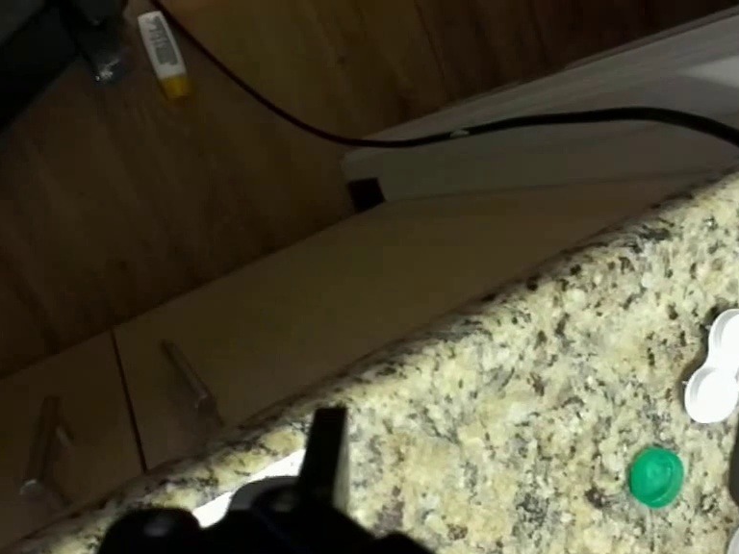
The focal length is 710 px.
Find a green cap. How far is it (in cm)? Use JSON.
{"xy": [654, 476], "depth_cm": 38.8}
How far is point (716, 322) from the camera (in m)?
0.388
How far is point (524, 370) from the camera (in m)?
0.347
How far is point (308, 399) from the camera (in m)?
0.312
